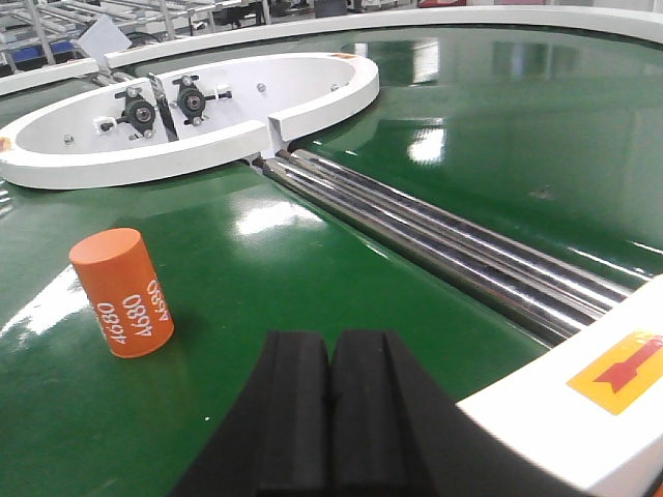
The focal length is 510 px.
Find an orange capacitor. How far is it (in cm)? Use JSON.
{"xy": [111, 261], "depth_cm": 31.3}
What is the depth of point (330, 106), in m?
0.700
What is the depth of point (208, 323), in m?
0.370
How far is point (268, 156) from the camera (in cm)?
68.8
